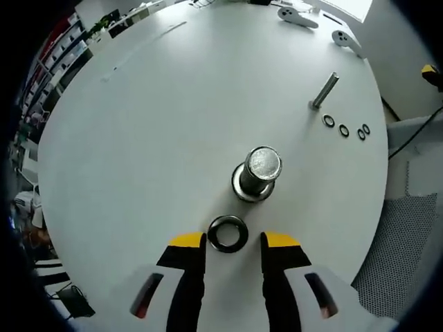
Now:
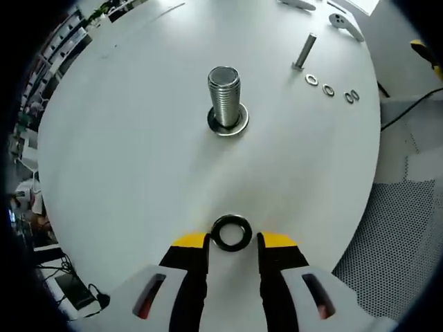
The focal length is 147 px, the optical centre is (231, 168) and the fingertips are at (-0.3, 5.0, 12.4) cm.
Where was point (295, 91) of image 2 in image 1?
[314, 136]
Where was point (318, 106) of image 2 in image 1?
[334, 147]
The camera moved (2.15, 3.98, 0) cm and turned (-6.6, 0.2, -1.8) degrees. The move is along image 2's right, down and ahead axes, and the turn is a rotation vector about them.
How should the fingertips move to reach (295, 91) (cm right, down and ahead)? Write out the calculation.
Match in image 1: (314, 136)
Lens distortion: too large to triangulate
Depth: about 14.4 cm
Right of the camera: about 7.6 cm
Down from the camera: about -9.1 cm
From the fingertips = (right, down, depth) - fingertips = (7.6, -9.1, 14.4) - (-0.3, 5.0, 12.4) = (7.9, -14.1, 2.0) cm
If I closed now, would that point be between the fingertips? no
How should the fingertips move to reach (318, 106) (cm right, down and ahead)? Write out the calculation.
Match in image 1: (334, 147)
Lens distortion: too large to triangulate
Depth: about 14.2 cm
Right of the camera: about 10.4 cm
Down from the camera: about -7.4 cm
From the fingertips = (right, down, depth) - fingertips = (10.4, -7.4, 14.2) - (-0.3, 5.0, 12.4) = (10.7, -12.4, 1.8) cm
If I closed now, would that point be between the fingertips? no
